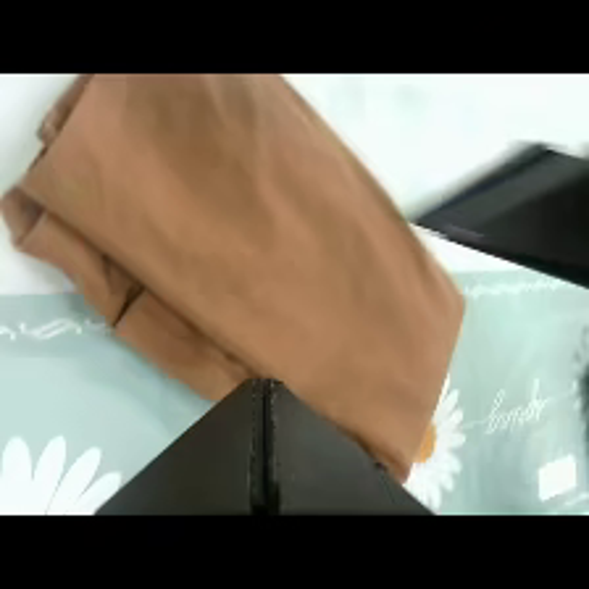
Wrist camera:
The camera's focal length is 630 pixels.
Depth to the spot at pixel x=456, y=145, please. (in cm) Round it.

55 cm.

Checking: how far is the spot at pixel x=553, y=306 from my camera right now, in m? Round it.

0.63 m.

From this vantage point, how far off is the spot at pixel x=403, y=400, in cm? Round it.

49 cm.

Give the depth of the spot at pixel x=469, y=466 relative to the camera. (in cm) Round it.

54 cm.

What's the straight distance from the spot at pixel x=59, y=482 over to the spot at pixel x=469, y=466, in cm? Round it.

35 cm.

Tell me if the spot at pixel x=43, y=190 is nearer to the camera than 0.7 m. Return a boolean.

True

